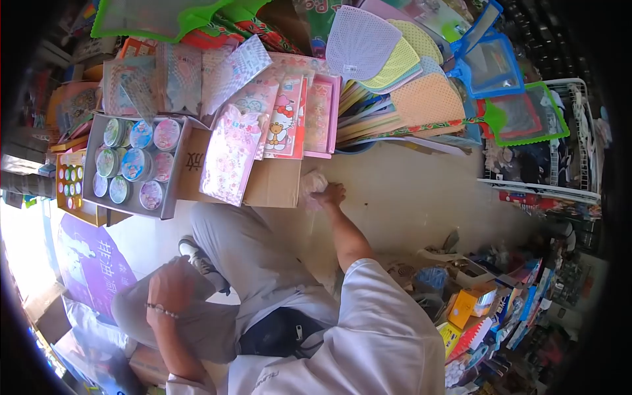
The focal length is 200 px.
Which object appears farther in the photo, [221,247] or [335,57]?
[221,247]

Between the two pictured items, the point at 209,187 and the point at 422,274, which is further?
the point at 422,274

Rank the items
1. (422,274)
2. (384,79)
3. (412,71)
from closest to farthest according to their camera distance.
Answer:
(412,71) → (384,79) → (422,274)

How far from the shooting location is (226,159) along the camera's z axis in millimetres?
398

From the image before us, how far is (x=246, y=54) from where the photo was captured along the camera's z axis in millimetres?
317

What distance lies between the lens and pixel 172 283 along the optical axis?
0.297 m

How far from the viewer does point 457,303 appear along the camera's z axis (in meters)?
0.514

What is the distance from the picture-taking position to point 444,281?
584 mm

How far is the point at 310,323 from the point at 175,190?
394 millimetres

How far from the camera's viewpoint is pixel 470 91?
0.298 m

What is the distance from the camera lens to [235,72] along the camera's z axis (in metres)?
0.330

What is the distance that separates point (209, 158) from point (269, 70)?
0.760 ft

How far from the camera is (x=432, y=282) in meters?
0.587

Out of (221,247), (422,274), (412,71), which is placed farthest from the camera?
(422,274)

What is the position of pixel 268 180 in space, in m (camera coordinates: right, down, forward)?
(-0.089, -0.033, 0.455)

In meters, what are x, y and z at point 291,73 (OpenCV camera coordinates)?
(-0.035, -0.262, 0.383)

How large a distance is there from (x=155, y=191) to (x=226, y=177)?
0.565 ft

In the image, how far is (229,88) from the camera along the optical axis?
0.339 meters

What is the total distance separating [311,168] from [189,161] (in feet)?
1.532

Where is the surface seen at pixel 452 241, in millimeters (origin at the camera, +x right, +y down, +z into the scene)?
(856, 280, 955)

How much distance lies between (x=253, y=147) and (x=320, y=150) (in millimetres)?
149

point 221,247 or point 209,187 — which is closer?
point 209,187

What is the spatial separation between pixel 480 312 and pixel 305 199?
894 mm
